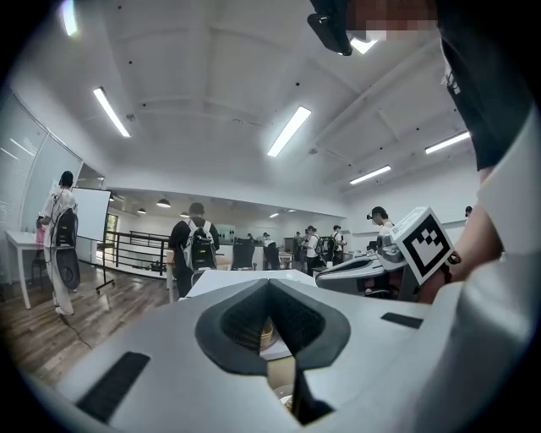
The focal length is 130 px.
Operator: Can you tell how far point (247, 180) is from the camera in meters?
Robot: About 3.46m
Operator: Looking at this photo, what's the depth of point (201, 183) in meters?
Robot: About 3.00m
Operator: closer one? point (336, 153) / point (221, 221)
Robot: Point (336, 153)
